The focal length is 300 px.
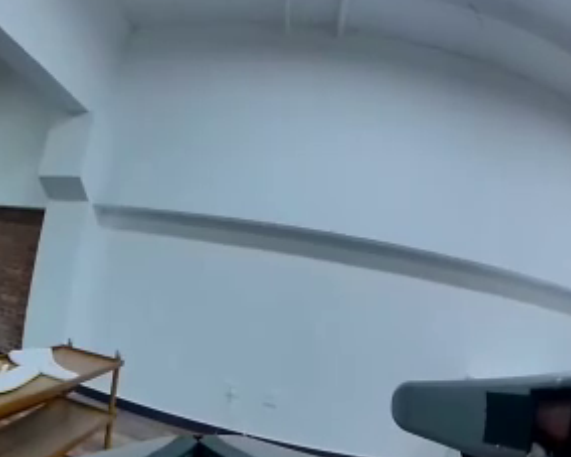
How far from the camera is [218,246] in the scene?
6.607ft

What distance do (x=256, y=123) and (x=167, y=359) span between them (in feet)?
5.605

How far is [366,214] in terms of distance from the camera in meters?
1.965

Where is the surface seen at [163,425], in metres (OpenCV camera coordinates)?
(-0.768, 1.336, 1.675)

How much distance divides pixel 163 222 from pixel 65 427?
153.6 centimetres

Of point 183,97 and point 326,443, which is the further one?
point 183,97

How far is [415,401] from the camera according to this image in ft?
0.459

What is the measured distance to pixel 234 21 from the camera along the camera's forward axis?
2289 millimetres

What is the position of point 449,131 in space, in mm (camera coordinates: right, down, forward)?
(1142, -679, 2141)

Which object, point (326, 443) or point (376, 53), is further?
point (376, 53)

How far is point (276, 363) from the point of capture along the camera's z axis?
1.862 m

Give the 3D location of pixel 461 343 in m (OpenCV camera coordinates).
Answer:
(1.221, 0.708, 1.957)

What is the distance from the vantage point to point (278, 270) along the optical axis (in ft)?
6.557

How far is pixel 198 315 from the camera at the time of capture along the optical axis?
1902 mm

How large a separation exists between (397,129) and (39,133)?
2.798m

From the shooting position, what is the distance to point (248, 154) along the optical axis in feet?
6.628

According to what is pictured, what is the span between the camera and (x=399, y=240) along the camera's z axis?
76.36 inches

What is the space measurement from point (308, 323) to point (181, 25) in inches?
98.53

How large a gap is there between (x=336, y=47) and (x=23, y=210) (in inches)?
112.84

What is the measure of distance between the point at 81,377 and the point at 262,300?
4.419 ft

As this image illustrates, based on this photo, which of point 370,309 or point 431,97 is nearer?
point 370,309
